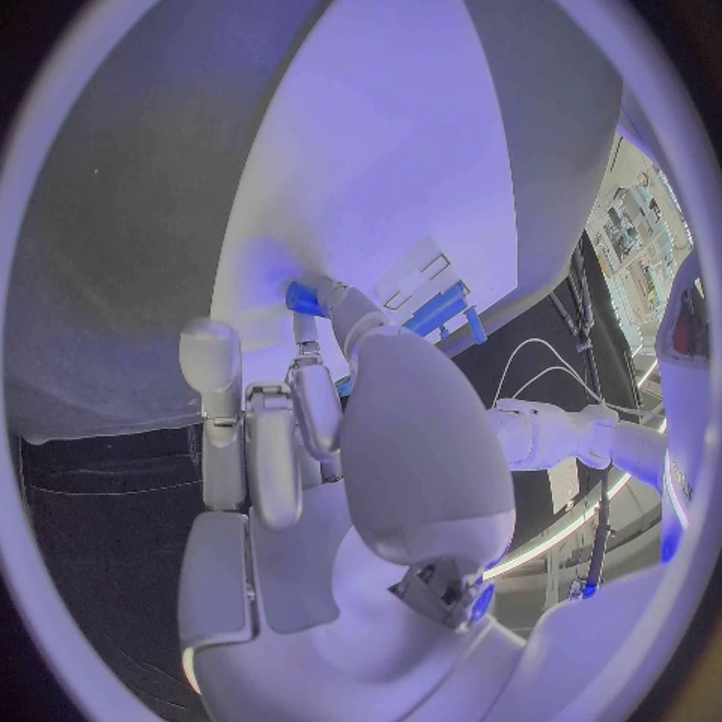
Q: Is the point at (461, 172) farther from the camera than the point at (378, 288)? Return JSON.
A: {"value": false}
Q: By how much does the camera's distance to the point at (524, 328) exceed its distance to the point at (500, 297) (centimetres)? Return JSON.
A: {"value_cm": 30.0}
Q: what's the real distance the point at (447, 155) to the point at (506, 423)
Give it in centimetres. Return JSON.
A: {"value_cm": 34.4}
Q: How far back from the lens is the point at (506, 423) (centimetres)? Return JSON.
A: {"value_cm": 28.5}
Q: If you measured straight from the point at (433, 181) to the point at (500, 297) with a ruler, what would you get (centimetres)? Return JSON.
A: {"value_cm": 28.7}
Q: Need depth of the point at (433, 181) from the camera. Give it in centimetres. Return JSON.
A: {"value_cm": 8.5}
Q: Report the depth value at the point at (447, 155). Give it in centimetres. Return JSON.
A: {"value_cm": 7.2}
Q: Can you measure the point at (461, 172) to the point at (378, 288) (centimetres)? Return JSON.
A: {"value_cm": 8.7}
